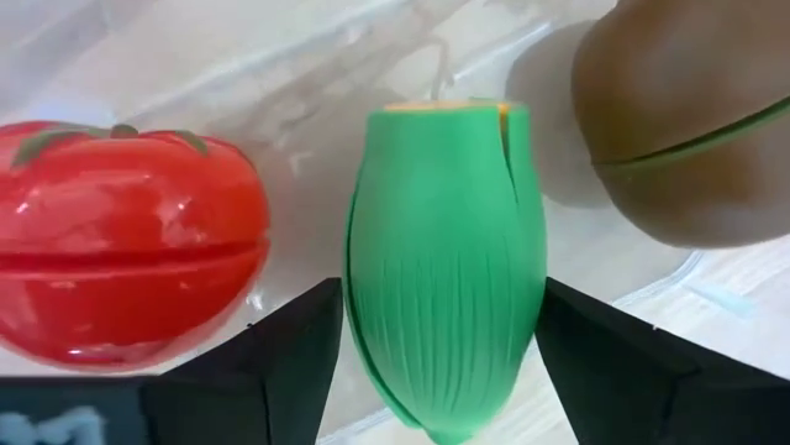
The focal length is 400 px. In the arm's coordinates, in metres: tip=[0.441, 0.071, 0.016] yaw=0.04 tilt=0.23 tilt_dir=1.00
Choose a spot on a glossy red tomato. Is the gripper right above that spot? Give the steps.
Glossy red tomato: pixel (136, 209)
Where the gripper would land: (436, 291)
Gap right in the image ≈ -0.060 m
Gap up in the image ≈ 0.027 m
Image right, in the arm's axes = (cos(yaw), sin(yaw)) = (cos(0.04), sin(0.04)) = (0.999, 0.040)
Image up, in the arm's axes = (-sin(yaw), cos(yaw)) = (-0.040, 0.999)
Move = gap right · image right + gap up · image up = -0.060 · (0.999, 0.040) + 0.027 · (-0.040, 0.999) = (-0.061, 0.025) m
Target = tip + move = (0.441, 0.071) + (-0.061, 0.025) = (0.380, 0.096) m
Distance to move = √((-0.061)² + 0.025²) = 0.066 m
Lined up (within 0.02 m)? 0.066 ≥ 0.02, so no
